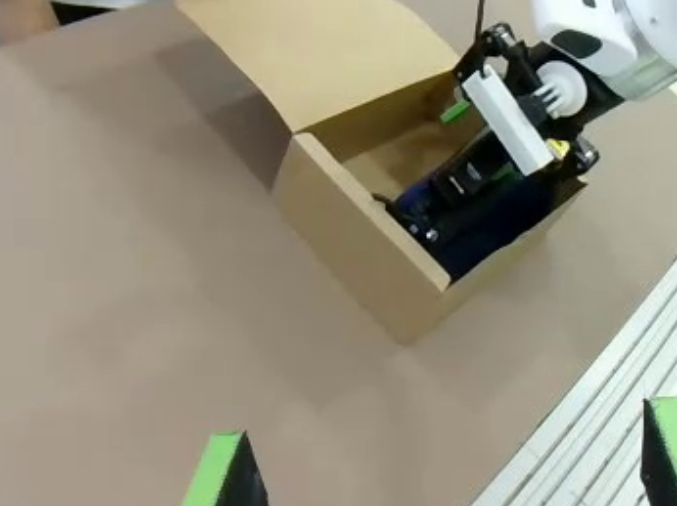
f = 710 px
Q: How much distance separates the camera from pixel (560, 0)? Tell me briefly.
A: Roughly 42.2 cm from the viewpoint.
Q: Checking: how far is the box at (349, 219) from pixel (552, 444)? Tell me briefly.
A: About 36.9 cm.
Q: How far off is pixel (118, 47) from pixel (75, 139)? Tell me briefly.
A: Roughly 13.6 cm.
